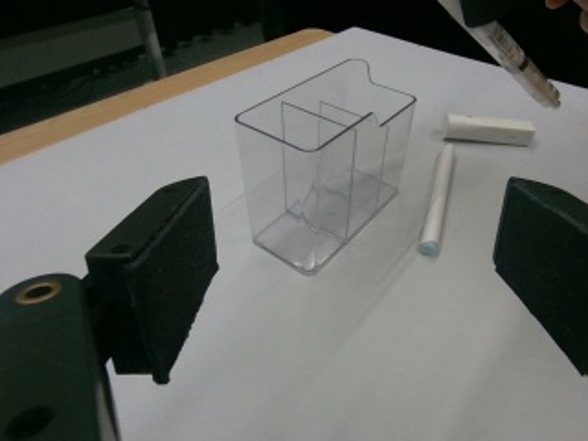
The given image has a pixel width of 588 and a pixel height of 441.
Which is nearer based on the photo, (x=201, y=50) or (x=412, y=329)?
(x=412, y=329)

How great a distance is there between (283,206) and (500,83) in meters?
0.410

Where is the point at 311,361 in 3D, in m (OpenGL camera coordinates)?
(0.011, -0.082, -0.232)

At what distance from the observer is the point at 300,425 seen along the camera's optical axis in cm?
20.6

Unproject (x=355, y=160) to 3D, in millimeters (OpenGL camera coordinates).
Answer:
(40, 38, -253)

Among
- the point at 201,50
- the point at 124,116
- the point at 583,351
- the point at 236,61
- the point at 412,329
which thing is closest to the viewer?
the point at 583,351

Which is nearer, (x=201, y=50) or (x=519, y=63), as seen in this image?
(x=519, y=63)

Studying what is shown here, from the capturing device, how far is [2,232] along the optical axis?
12.76 inches

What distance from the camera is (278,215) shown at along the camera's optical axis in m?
0.265

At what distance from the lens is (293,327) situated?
0.249 metres

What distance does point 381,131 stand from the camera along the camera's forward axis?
262 millimetres

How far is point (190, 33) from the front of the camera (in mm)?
2449

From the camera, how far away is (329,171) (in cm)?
23.2

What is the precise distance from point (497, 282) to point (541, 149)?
0.200 metres

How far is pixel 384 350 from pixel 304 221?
92 mm

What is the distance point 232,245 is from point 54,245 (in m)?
0.133

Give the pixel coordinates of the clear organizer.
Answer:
(324, 184)

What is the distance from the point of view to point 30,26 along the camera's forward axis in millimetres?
1795
